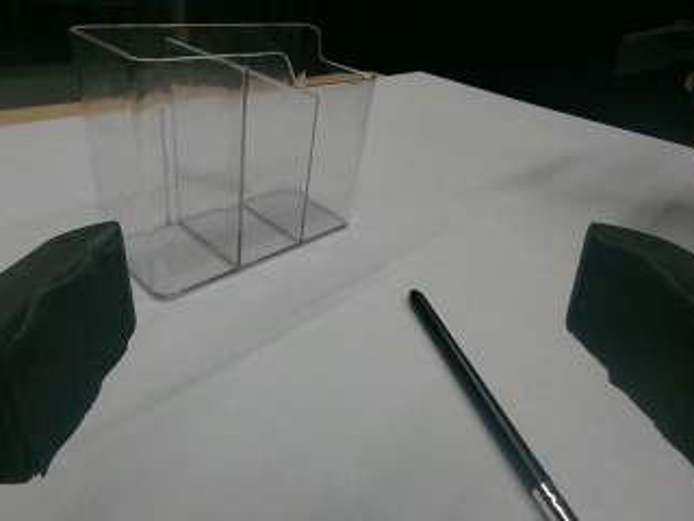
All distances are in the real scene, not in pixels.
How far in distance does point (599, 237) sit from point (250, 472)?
0.12m

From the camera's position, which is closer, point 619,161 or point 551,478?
point 551,478

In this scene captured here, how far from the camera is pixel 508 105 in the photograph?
24.42 inches

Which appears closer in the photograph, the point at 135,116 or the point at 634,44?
the point at 135,116

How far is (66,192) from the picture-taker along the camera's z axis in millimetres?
268

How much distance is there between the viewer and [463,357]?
0.20m

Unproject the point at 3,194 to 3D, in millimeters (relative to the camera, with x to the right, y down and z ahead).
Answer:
(-197, -38, 255)

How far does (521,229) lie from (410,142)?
0.520ft

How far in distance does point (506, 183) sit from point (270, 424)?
29.6cm

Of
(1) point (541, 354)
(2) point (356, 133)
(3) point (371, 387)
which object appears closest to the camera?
(3) point (371, 387)

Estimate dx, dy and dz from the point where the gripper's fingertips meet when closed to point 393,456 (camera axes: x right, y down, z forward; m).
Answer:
(0.012, 0.058, 0.043)

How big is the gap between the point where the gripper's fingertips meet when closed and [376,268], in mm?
137

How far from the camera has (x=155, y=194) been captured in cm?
17.5

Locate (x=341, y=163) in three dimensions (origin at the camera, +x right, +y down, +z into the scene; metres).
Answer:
(-0.003, -0.051, 0.249)

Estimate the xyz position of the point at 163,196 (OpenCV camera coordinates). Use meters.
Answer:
(-0.071, -0.025, 0.177)

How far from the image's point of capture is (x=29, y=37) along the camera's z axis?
1.59 m

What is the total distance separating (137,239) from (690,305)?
184 mm

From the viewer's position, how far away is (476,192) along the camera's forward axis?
0.36 metres

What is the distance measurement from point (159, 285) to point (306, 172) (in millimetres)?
88

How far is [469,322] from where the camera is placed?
224 mm

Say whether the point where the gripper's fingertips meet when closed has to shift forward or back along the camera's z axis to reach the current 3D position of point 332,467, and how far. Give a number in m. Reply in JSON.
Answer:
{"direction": "forward", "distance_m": 0.036}

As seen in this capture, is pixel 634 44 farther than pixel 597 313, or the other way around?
pixel 634 44

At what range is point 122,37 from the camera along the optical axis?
191 mm

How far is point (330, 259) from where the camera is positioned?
251 millimetres

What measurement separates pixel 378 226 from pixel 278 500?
18.1 cm

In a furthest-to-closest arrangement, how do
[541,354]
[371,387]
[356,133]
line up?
[356,133] → [541,354] → [371,387]

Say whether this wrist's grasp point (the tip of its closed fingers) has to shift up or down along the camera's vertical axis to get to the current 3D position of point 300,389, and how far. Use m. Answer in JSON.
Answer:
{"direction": "down", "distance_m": 0.041}
